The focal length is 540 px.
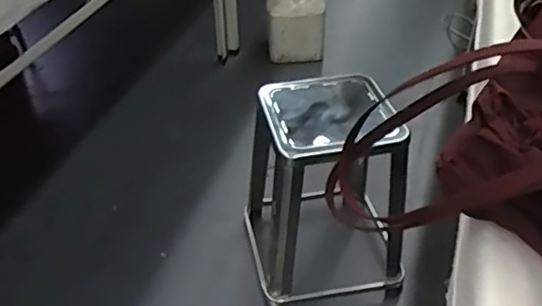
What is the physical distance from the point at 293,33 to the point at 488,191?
5.474 feet

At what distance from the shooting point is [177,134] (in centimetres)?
189.0

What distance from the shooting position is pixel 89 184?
1.607 metres

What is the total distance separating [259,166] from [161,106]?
636 mm

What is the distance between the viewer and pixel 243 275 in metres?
1.371

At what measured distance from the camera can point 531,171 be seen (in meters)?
0.484

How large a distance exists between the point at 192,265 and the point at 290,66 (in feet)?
3.430

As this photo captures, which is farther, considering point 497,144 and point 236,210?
point 236,210

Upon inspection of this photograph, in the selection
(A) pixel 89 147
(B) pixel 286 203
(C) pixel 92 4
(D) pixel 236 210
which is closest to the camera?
(B) pixel 286 203

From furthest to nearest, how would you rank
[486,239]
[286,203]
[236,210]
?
[236,210]
[286,203]
[486,239]

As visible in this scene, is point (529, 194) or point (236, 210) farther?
point (236, 210)

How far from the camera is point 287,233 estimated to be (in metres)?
1.207

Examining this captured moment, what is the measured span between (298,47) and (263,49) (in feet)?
0.972

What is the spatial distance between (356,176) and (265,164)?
39.1 cm

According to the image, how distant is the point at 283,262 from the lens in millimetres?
1273

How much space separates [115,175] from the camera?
1.675 m

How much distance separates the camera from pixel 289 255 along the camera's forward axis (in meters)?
1.256

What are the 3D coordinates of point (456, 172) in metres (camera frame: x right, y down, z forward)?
(0.189, 0.020, 0.572)

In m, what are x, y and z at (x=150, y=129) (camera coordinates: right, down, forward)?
(-0.429, -0.084, 1.897)

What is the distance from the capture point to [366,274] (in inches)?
55.54

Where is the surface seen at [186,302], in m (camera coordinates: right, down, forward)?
(-0.208, 0.367, 1.319)

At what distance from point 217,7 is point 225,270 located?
1.134 metres

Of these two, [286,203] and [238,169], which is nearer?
[286,203]
